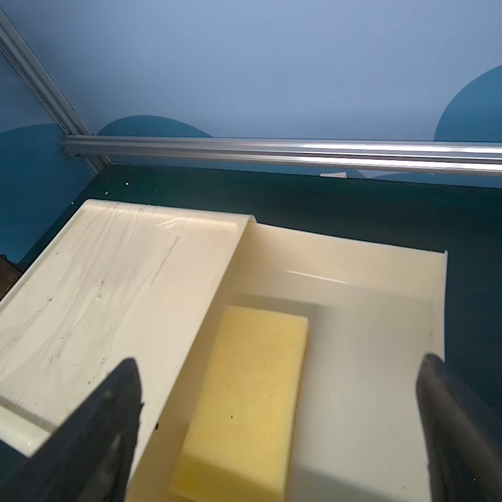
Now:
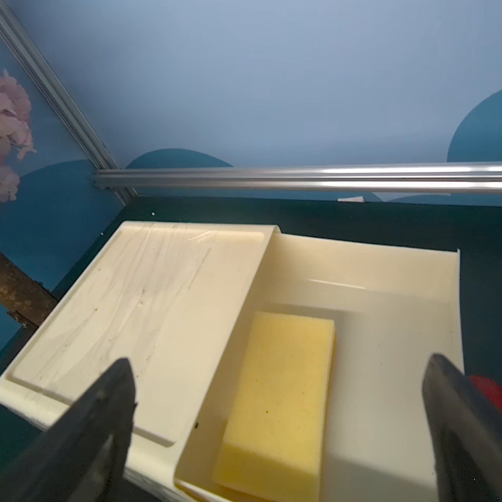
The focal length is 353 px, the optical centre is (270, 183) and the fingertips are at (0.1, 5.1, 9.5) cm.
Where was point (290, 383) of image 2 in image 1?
[257, 385]
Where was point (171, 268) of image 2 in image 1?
[134, 258]
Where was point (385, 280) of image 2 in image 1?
[366, 276]
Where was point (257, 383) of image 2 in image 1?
[223, 385]
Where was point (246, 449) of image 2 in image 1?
[207, 457]
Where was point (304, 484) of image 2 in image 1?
[267, 499]
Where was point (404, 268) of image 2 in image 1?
[387, 265]
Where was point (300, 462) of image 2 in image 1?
[264, 474]
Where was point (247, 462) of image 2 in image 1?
[208, 472]
